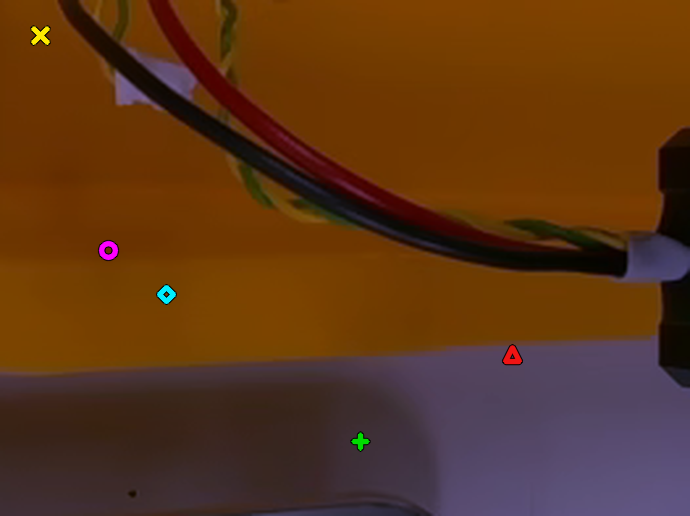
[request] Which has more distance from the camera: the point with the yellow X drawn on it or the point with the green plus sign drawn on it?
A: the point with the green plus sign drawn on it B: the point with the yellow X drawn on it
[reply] A: the point with the green plus sign drawn on it
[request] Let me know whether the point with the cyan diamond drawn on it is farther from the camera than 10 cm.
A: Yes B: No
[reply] A: Yes
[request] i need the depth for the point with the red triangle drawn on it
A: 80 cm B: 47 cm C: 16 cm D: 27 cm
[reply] D: 27 cm
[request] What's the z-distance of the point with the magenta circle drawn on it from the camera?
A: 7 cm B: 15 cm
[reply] B: 15 cm
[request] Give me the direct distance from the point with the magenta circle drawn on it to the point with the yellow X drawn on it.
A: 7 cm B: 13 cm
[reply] A: 7 cm
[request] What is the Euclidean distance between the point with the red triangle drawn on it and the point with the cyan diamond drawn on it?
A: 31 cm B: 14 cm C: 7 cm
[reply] B: 14 cm
